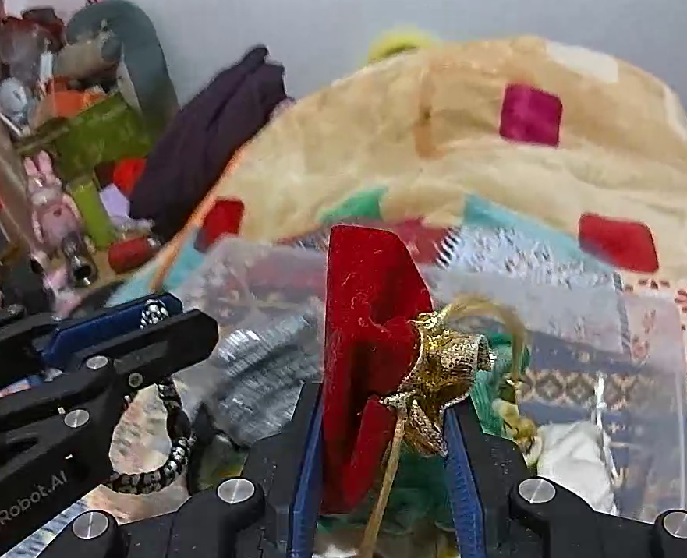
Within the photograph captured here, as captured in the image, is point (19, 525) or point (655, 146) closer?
point (19, 525)

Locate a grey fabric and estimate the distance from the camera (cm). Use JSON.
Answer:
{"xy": [261, 376], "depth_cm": 21.0}

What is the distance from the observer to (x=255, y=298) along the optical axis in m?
0.319

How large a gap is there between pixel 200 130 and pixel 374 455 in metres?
0.831

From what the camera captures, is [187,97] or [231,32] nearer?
[231,32]

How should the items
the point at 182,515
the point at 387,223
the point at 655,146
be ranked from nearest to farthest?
the point at 182,515, the point at 387,223, the point at 655,146

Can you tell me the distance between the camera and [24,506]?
7.9cm

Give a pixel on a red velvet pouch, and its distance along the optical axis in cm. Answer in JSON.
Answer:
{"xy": [366, 313], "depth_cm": 11.0}

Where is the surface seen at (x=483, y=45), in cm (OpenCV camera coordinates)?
(21.0, -36.3, 66.2)

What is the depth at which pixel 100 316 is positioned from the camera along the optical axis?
15.9 cm

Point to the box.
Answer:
(651,360)

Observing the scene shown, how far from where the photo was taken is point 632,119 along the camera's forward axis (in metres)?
0.566

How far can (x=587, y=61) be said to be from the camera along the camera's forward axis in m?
0.609

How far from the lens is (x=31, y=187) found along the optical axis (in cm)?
98.1

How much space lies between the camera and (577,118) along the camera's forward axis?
58.3 centimetres

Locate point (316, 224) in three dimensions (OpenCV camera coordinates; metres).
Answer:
(-0.036, -0.070, 0.622)

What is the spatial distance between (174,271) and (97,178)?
760 millimetres

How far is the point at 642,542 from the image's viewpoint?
0.062m

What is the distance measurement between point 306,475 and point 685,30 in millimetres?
1576

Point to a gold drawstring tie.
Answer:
(440,368)
